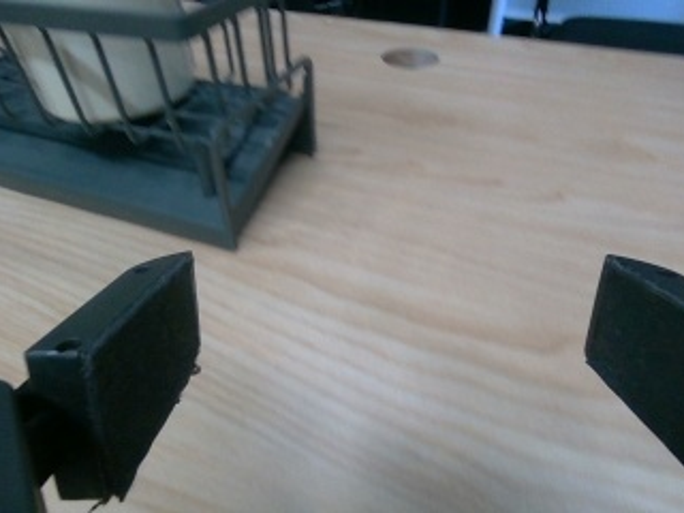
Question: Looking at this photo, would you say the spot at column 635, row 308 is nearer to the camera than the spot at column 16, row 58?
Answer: yes

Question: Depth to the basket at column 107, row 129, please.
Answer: 239 mm

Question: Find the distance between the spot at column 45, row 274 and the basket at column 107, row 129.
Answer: 79 mm

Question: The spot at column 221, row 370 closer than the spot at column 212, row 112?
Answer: yes

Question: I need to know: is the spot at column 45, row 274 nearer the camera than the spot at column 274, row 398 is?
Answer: no

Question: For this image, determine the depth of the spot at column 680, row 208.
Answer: 242 mm

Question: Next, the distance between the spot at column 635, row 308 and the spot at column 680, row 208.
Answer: 209 mm

